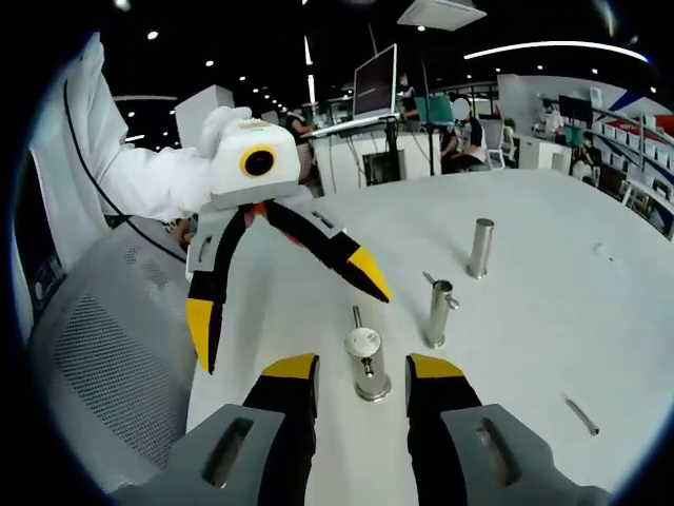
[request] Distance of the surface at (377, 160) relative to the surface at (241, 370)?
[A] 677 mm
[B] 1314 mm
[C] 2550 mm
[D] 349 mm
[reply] [C] 2550 mm
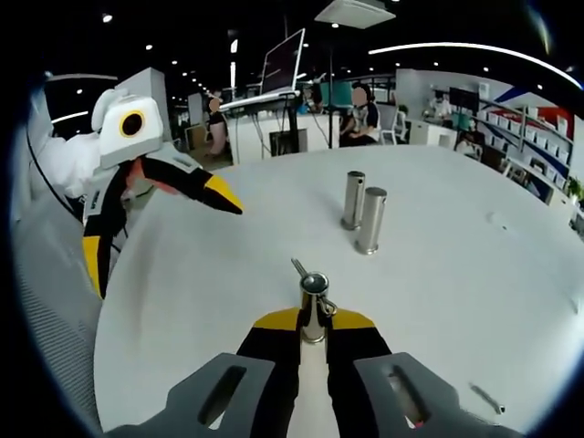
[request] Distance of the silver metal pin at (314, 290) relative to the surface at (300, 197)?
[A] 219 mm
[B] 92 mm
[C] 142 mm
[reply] [A] 219 mm
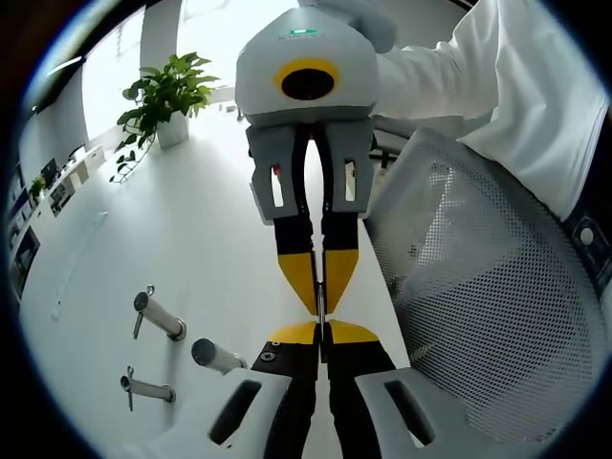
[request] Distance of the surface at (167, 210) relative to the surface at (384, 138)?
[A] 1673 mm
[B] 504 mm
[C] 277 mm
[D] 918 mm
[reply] [A] 1673 mm
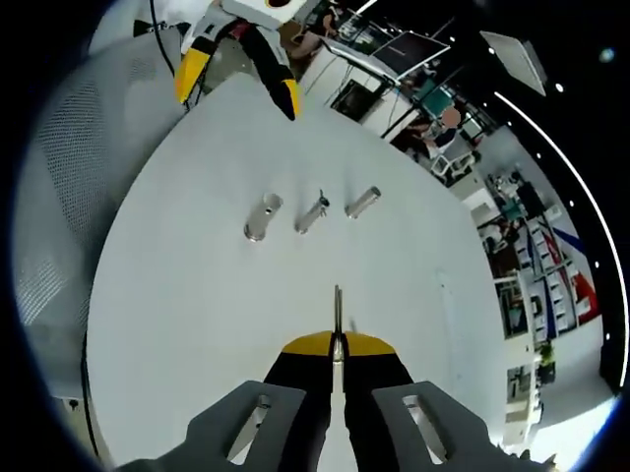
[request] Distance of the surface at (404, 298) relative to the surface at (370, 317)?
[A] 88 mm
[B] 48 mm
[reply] [A] 88 mm
